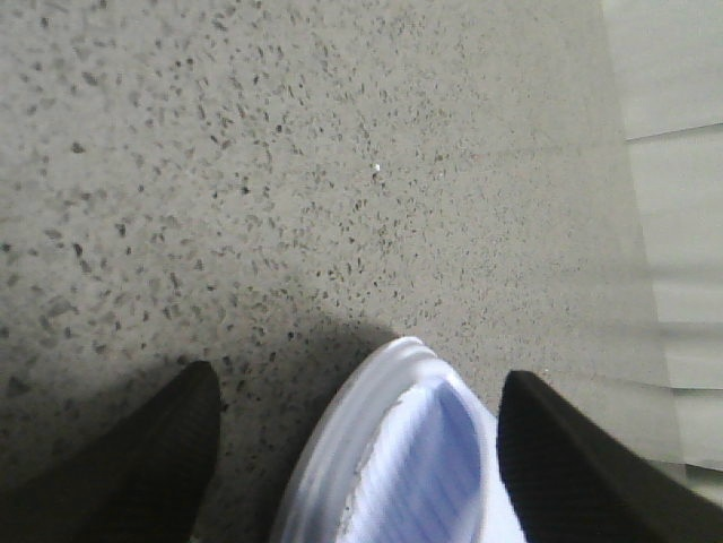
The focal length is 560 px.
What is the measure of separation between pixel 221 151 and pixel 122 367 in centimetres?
5.4

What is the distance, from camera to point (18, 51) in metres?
0.098

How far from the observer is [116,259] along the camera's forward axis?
0.364 ft

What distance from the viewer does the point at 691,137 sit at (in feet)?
1.685

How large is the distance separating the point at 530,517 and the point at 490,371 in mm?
163

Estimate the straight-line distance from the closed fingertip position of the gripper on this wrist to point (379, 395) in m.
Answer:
0.026

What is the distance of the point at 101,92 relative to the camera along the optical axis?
110 millimetres

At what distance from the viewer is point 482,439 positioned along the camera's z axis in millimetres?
162

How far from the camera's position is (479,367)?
0.249 m

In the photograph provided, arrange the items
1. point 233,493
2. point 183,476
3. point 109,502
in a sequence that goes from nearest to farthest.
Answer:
point 109,502, point 183,476, point 233,493

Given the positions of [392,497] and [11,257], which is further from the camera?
[392,497]

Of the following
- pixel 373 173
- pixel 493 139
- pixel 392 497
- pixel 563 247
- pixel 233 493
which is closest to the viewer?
pixel 233 493

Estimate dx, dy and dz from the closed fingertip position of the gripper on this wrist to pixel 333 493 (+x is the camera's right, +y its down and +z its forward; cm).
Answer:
(-0.6, 1.9, 0.3)

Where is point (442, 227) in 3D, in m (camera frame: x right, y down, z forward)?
(0.032, -0.008, 0.224)

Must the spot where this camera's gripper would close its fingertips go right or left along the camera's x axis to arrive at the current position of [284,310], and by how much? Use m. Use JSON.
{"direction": "left", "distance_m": 0.020}

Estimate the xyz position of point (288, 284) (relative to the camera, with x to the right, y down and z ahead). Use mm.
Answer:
(-20, 10, 150)

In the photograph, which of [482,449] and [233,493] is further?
[482,449]

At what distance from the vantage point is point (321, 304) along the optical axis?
0.161 meters

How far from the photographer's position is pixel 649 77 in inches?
19.63

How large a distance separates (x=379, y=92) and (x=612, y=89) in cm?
37.3

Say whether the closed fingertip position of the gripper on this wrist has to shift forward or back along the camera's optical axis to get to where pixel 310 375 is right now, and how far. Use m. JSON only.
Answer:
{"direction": "forward", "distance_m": 0.040}

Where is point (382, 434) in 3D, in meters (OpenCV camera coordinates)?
(0.005, 0.050, 0.150)

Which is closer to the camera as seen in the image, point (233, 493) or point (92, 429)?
point (92, 429)

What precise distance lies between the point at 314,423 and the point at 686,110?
48.8cm

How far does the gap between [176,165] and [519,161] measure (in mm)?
215

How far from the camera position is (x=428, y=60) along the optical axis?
218 millimetres

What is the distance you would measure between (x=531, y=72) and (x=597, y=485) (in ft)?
0.913
